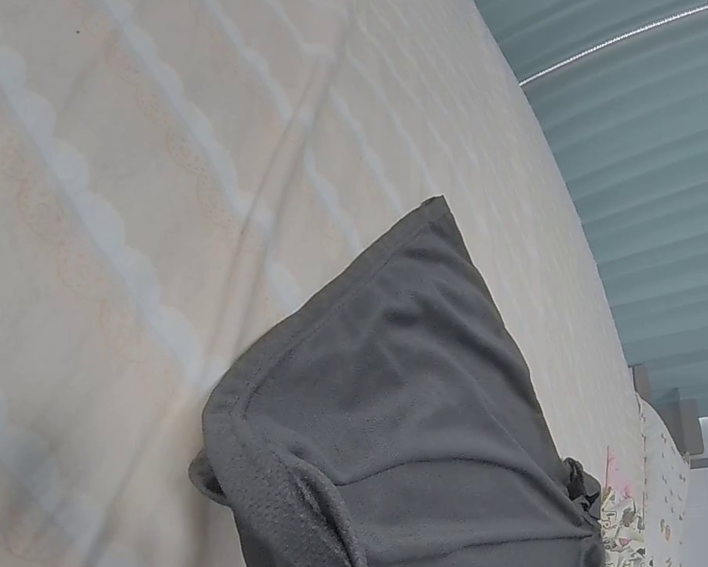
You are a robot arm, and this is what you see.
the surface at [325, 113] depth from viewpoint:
297 mm
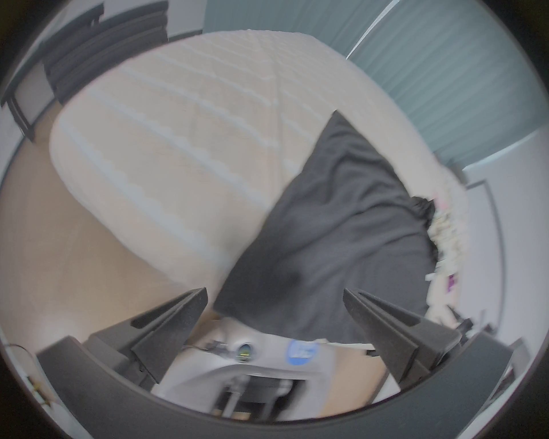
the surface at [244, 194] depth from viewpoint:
162 mm
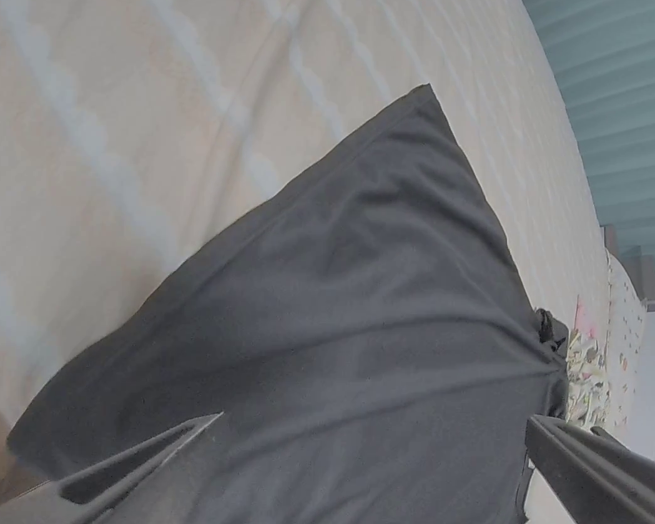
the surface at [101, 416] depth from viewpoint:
120 mm
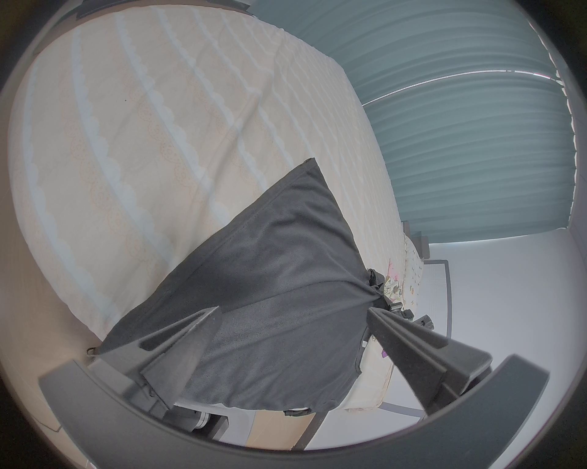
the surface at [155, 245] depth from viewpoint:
113 mm
